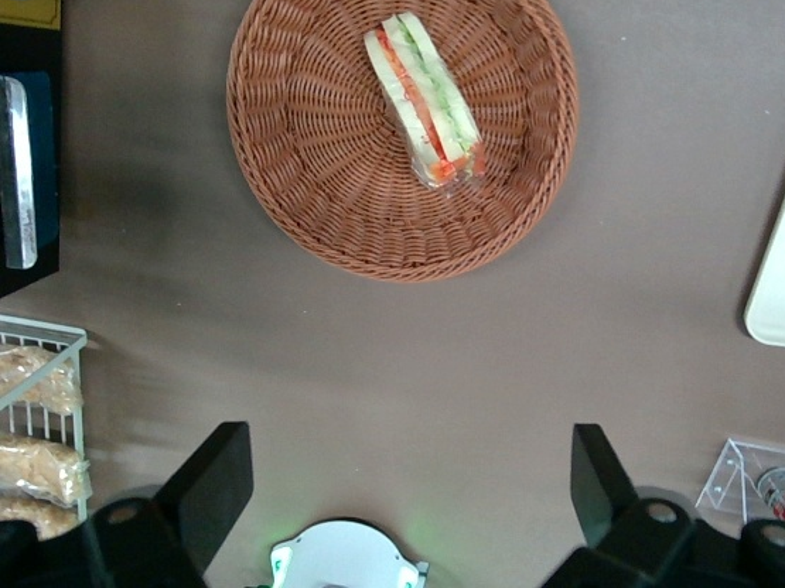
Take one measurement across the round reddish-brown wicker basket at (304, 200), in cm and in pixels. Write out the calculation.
Physical size ≈ 29.2 cm
Edge pixels: (231, 135), (573, 67)
Size in pixels = √((573 - 231)² + (135 - 67)²) = 349 px
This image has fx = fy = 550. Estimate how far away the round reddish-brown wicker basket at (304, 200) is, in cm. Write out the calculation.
Depth = focal length · physical size / size in pixels = 550 · 29.2 / 349 = 46.0 cm
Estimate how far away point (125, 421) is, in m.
0.643
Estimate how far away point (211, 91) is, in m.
0.506
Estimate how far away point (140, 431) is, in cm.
64.7
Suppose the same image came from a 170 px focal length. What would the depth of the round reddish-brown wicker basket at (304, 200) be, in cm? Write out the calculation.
Depth = focal length · physical size / size in pixels = 170 · 29.2 / 349 = 14.2 cm
